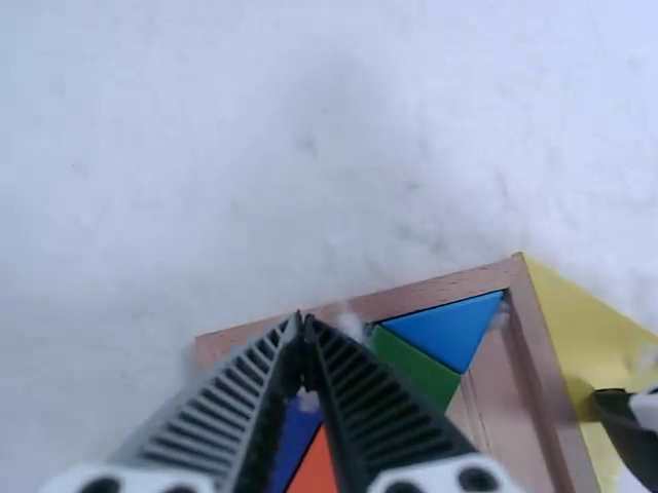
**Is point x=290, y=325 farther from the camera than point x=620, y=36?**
no

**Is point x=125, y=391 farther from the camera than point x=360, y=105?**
no

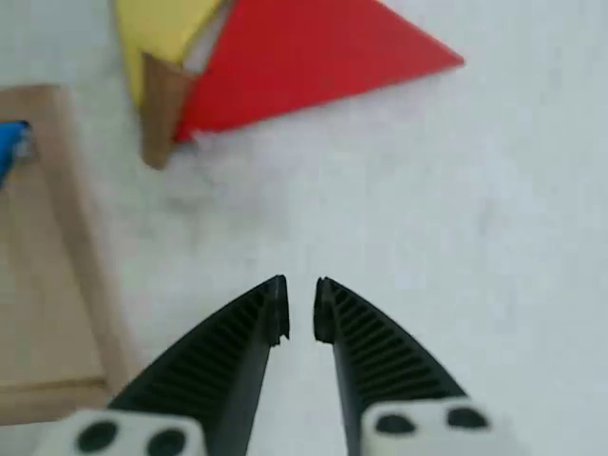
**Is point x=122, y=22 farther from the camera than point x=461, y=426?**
yes

